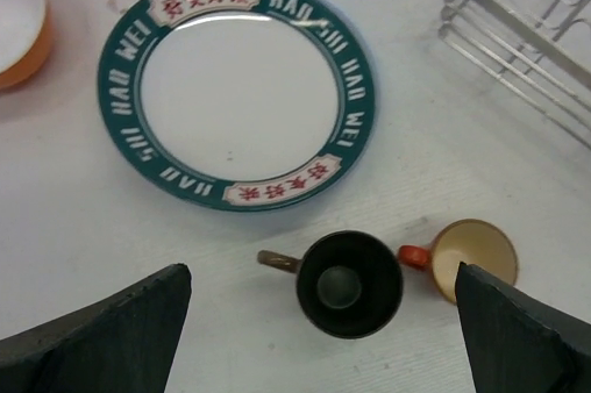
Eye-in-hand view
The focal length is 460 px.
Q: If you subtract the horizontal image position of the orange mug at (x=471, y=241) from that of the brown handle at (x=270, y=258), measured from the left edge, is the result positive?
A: no
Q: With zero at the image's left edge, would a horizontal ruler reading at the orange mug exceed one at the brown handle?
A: yes
